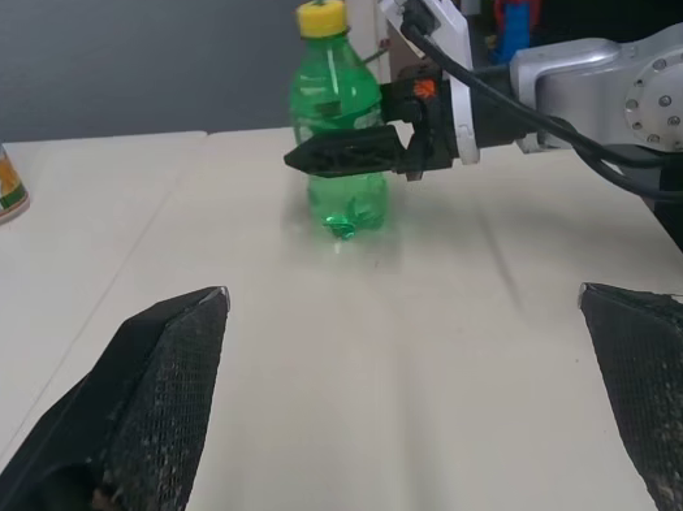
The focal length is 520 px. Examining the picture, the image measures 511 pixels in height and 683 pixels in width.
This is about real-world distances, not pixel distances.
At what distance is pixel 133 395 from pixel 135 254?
35.8 centimetres

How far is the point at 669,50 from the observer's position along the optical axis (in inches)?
9.70

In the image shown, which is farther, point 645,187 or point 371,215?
point 371,215

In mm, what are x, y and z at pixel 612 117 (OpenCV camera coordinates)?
(148, -76, 273)

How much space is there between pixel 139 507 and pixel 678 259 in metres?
0.353

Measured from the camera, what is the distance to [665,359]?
7.3 cm

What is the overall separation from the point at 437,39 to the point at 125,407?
275 mm

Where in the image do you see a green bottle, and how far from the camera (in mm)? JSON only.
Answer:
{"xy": [338, 98], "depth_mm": 318}

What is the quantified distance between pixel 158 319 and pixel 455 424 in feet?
0.679

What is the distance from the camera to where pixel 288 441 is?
0.254 meters

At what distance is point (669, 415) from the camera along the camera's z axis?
0.071m

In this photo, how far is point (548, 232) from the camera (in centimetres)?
35.2

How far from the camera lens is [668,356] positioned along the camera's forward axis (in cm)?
7.2

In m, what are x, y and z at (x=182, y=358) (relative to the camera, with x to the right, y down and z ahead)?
(-0.024, 0.016, 0.079)

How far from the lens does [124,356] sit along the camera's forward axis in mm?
71

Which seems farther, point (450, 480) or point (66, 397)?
point (450, 480)

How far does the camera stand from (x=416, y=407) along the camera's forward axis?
0.262 meters

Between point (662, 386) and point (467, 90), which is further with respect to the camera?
point (467, 90)
